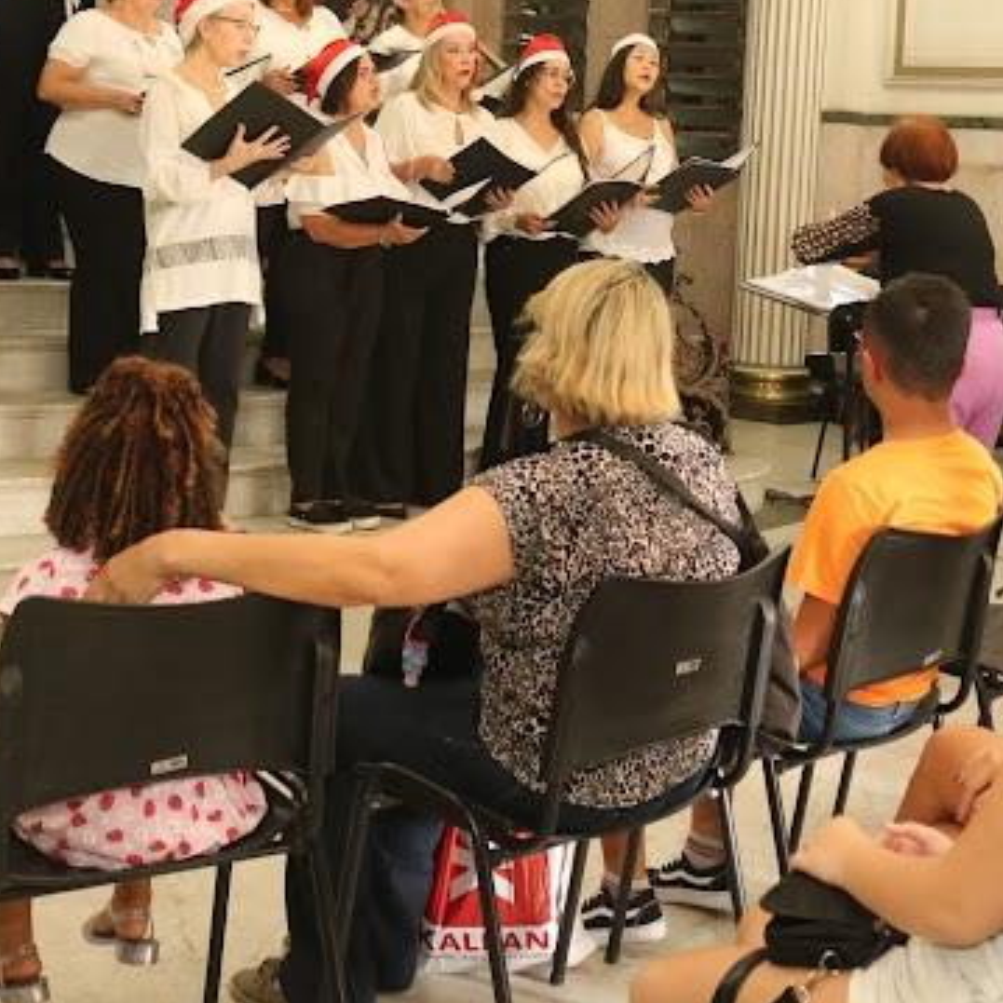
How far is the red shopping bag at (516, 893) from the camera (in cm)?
322.3
